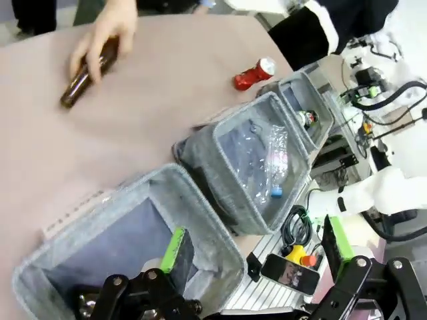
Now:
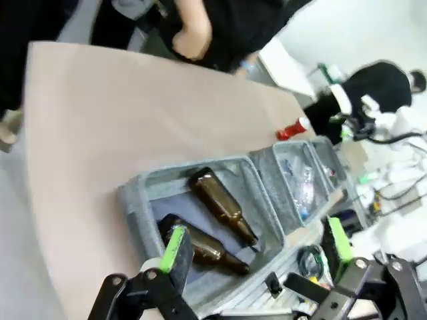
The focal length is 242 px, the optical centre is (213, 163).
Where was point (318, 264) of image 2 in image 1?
[305, 224]
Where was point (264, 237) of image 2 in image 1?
[220, 254]
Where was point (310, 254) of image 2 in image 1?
[295, 215]
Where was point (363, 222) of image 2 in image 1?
[355, 148]
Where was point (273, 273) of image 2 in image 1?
[251, 253]
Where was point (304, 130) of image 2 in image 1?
[269, 76]
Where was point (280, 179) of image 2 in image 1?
[232, 179]
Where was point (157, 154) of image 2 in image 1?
[50, 194]
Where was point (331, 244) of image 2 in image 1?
on the gripper
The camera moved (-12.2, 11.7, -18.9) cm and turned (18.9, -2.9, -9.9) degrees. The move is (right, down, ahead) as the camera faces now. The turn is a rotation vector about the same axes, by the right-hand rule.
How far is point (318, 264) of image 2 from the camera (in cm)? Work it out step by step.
In image 1: (305, 224)
Lens distortion: too large to triangulate
Estimated depth ~ 88.7 cm
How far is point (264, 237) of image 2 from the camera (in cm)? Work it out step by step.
In image 1: (220, 254)
Lens distortion: too large to triangulate
Estimated depth ~ 51.6 cm
